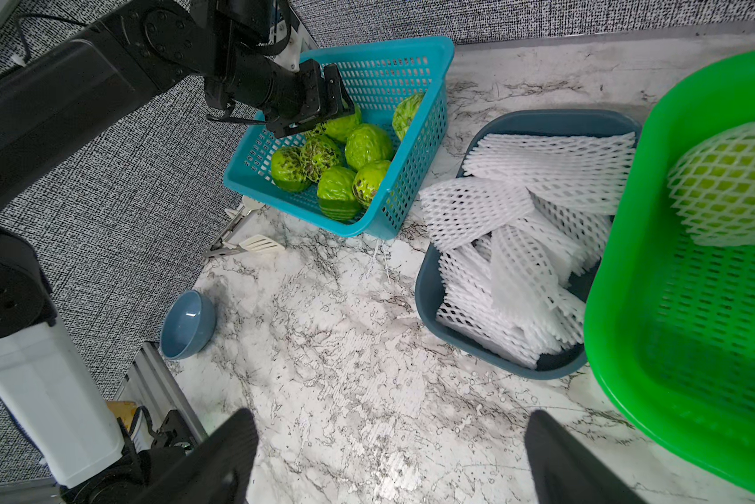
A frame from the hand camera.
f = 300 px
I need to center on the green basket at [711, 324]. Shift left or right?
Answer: right
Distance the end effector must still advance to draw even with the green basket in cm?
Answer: 13.9 cm
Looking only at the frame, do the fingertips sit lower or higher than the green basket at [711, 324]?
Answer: lower
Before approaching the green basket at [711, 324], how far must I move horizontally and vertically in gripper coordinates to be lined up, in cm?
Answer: 26.1 cm right / 6.8 cm down
